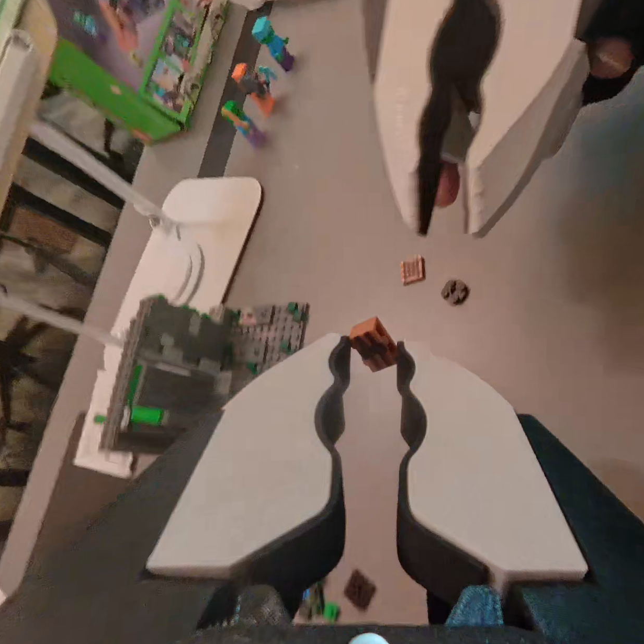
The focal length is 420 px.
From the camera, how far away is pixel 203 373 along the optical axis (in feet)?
1.16

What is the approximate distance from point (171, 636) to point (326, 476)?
3.3 cm

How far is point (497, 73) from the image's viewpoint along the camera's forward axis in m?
0.13

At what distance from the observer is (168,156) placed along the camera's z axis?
22.56 inches

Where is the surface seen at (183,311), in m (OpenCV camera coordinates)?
(-0.104, -0.003, 0.347)

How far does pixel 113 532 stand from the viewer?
68 mm

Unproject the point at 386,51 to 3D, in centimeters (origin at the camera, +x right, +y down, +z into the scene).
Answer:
(2.4, -9.2, 15.9)

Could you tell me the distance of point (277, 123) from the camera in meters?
0.45

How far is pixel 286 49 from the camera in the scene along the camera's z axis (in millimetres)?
484

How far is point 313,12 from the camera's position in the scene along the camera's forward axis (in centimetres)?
47.5

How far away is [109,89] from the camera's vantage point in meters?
0.53

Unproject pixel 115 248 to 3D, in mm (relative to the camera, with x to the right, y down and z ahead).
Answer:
(-251, -83, 580)

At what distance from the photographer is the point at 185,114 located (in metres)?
0.55

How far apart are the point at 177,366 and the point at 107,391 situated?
17.2 cm
